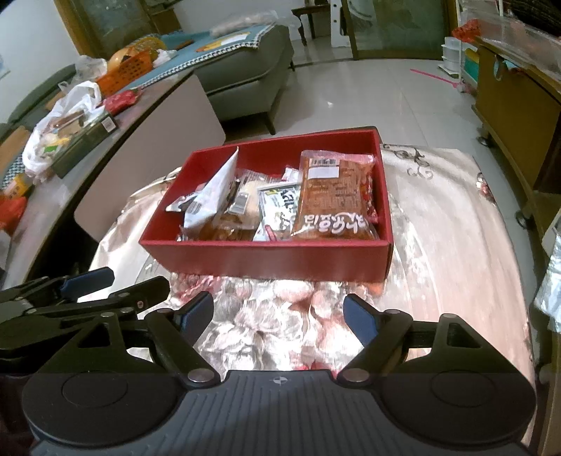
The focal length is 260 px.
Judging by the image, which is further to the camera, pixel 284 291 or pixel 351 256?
pixel 284 291

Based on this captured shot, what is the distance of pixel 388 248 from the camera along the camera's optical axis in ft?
0.686

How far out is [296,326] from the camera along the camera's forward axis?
0.846 ft

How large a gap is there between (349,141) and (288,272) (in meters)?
0.194

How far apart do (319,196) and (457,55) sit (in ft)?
4.979

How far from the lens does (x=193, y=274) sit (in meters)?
0.328

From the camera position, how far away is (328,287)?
27.2 cm

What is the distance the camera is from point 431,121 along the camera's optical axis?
0.830 m

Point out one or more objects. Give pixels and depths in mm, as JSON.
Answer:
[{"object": "red box", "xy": [272, 257], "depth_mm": 254}, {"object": "white upright bag", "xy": [211, 193], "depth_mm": 292}]

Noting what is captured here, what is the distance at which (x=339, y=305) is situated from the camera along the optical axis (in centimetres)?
25.8

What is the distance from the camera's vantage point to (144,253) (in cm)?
38.1

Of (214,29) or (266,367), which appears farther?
(214,29)

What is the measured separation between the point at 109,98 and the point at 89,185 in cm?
42.6

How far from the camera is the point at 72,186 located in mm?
376

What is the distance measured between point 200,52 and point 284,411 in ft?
3.396

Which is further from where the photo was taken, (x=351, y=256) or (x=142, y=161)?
(x=142, y=161)

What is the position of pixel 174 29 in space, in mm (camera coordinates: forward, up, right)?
(2172, 2472, -1252)

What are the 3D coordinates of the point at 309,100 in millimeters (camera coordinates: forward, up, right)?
(1152, 677, 147)
